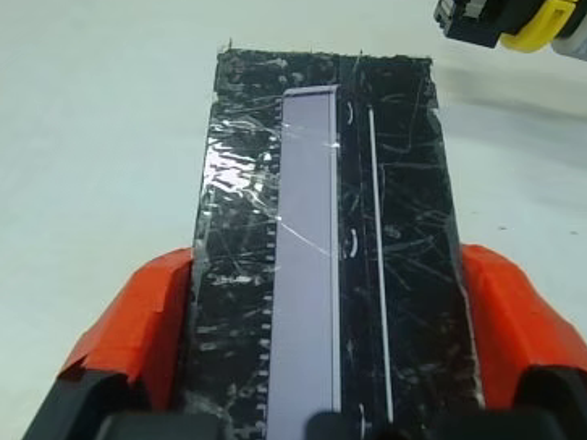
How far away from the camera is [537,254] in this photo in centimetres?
20.3

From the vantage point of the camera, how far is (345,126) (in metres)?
0.138

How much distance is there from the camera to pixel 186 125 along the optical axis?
255mm

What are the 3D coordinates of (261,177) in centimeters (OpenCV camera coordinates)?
(-0.8, -1.1, 13.0)

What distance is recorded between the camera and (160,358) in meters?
0.092

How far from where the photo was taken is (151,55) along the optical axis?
1.015 feet

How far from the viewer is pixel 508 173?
0.822 feet

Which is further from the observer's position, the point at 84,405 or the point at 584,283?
the point at 584,283

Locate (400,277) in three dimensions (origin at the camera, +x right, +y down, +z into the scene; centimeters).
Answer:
(2.4, 1.3, 10.9)

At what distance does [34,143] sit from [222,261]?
0.513 feet

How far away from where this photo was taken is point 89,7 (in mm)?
353

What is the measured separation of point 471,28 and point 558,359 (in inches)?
9.89

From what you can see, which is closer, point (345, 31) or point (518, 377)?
point (518, 377)

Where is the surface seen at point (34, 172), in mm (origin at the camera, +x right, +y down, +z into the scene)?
(-106, -18, 215)

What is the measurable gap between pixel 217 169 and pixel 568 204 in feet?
0.607

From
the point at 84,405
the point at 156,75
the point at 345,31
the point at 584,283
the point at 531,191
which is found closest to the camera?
the point at 84,405

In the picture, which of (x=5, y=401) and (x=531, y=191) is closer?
(x=5, y=401)

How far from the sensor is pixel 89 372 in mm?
80

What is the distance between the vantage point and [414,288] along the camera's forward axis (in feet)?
0.350

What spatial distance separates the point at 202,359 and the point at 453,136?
21.8cm

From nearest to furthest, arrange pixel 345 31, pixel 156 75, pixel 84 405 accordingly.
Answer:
pixel 84 405
pixel 156 75
pixel 345 31

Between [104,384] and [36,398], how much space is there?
7.3 centimetres

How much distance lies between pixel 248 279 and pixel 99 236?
0.099 metres
